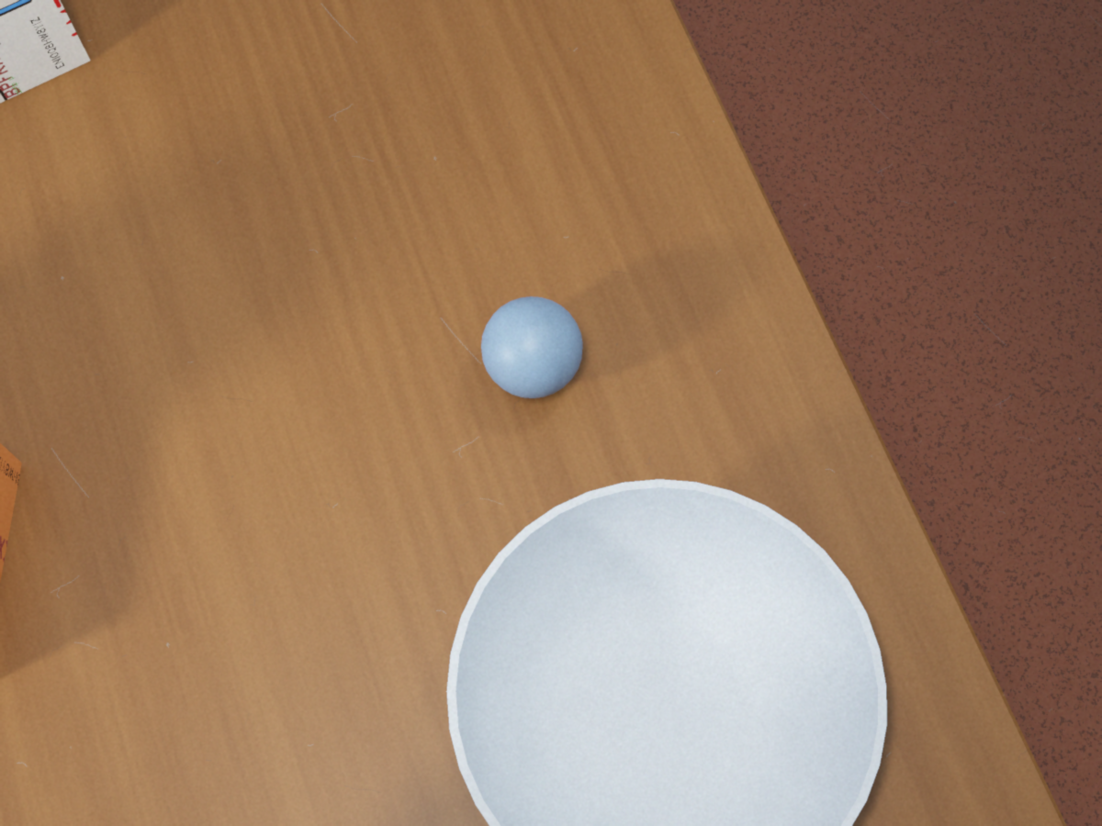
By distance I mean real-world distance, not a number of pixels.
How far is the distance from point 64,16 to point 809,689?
1.327 feet

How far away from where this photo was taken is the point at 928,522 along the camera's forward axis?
1447 millimetres

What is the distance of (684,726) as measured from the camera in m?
0.54

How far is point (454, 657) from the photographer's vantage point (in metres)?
0.51

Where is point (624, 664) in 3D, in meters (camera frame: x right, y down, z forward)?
(0.027, 0.094, 0.543)

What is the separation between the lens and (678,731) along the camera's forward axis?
53.5 cm

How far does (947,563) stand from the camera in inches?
56.41

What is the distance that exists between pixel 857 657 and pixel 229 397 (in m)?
0.26

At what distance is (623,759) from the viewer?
1.743 feet

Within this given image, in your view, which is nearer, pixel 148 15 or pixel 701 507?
pixel 701 507

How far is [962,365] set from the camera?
1.50 metres

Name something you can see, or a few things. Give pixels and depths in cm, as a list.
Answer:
- ball (532,347): 54.9 cm

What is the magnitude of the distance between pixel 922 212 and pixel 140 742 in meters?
1.22

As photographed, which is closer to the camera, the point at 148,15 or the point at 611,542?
the point at 611,542

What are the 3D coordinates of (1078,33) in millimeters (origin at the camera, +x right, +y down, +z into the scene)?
(598, -430, 1645)

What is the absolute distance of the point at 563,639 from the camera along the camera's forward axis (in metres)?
0.54

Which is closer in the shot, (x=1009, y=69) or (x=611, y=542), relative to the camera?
(x=611, y=542)

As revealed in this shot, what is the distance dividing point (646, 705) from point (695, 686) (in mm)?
20
